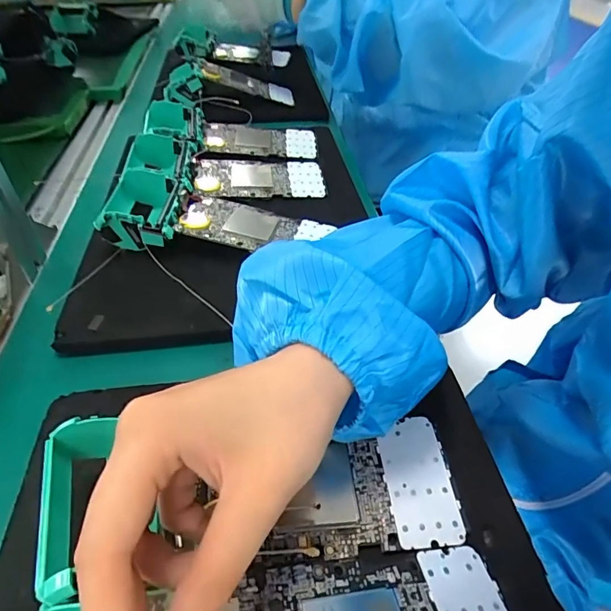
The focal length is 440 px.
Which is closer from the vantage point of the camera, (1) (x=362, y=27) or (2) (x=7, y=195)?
(2) (x=7, y=195)

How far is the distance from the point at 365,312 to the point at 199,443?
80 millimetres

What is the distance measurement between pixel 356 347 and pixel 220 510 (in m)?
0.077

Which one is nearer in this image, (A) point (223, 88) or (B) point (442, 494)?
(B) point (442, 494)

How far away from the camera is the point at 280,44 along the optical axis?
78.9cm

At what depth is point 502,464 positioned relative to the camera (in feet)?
1.294

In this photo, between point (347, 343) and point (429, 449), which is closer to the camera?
point (347, 343)

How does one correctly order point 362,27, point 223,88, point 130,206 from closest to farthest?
point 130,206 → point 362,27 → point 223,88

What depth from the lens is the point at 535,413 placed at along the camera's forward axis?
335 mm

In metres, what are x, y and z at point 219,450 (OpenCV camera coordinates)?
(-0.028, 0.048, 0.145)

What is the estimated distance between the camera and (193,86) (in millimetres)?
566

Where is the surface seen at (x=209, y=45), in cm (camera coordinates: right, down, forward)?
(-15.3, -41.7, 70.7)

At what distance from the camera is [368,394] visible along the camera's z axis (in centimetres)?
18.4

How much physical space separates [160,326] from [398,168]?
492 mm

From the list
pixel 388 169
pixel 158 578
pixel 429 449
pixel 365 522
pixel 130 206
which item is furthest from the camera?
pixel 388 169

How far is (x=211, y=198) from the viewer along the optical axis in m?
0.397

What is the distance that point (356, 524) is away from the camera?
0.691 ft

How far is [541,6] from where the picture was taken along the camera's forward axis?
0.561m

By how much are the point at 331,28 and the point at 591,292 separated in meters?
0.410

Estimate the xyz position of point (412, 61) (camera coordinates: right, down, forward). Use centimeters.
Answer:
(12.4, -28.3, 51.3)

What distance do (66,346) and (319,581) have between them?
22.0 cm

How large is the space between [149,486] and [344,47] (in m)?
0.548

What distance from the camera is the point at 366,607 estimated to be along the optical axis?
170 mm
